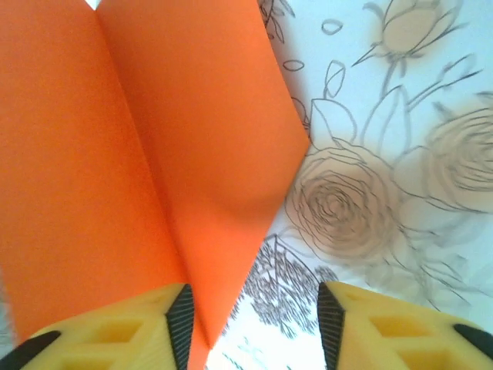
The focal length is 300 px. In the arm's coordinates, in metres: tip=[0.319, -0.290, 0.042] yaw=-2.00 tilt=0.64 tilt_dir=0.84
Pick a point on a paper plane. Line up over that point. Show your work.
Paper plane: pixel (154, 154)
Spot straight below the gripper: (296, 257)
Error right in the picture ≈ -0.067 m
Error up in the picture ≈ 0.036 m
Picture right, in the arm's axes = (cos(yaw), sin(yaw)) = (cos(-2.00), sin(-2.00)) = (-0.416, -0.909)
Picture up, in the arm's axes = (-sin(yaw), cos(yaw)) = (0.909, -0.416)
Move = error right · picture right + error up · picture up = -0.067 · (-0.416, -0.909) + 0.036 · (0.909, -0.416) = (0.061, 0.046) m
Goal = tip + move = (0.319, -0.290) + (0.061, 0.046) = (0.380, -0.244) m
Distance to move = √(0.061² + 0.046²) = 0.076 m
Lined up to begin with (within 0.02 m)? 0.076 ≥ 0.02, so no
